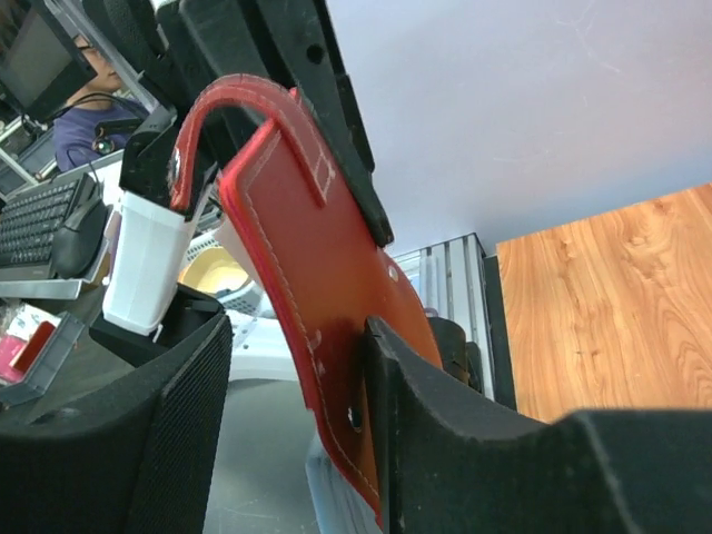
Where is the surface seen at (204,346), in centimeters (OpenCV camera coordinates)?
(-3.7, 1.9, 11.2)

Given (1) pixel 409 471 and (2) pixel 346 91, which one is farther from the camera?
(2) pixel 346 91

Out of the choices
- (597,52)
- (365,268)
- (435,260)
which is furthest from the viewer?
(435,260)

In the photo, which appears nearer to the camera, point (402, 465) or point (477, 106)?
point (402, 465)

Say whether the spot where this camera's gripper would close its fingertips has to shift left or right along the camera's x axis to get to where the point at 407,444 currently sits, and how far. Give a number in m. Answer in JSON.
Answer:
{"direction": "right", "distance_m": 0.027}

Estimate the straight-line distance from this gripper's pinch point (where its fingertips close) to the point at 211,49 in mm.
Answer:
116

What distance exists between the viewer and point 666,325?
1.703ft

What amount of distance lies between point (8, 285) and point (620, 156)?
0.835m

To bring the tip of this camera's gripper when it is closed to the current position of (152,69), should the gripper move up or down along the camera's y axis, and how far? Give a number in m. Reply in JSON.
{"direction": "up", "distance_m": 0.134}

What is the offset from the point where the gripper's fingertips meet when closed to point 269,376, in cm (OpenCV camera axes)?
(-7.2, 9.5, 34.1)

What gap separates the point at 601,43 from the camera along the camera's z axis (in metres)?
0.556

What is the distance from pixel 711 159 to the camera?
0.632 meters

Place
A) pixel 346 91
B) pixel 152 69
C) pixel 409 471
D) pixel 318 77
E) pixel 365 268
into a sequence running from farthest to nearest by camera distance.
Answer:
pixel 152 69, pixel 346 91, pixel 318 77, pixel 365 268, pixel 409 471

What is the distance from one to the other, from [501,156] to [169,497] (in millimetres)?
651

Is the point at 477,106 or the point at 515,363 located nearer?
the point at 515,363

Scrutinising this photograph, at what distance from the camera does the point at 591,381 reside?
20.32 inches

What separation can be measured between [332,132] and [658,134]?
59.4 centimetres

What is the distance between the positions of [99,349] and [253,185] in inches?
136.19

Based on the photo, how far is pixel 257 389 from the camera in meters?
0.755

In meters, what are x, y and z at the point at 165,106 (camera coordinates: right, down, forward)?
(-0.119, -0.100, 0.287)

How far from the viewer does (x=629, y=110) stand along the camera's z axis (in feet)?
1.979

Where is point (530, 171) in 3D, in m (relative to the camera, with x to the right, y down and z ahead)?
(0.236, -0.130, 0.674)

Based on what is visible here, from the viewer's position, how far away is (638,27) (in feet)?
1.774

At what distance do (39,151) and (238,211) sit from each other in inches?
184.90

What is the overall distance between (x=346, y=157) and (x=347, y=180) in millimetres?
10

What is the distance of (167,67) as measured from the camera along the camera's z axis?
0.883ft

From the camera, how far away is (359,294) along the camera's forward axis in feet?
0.508
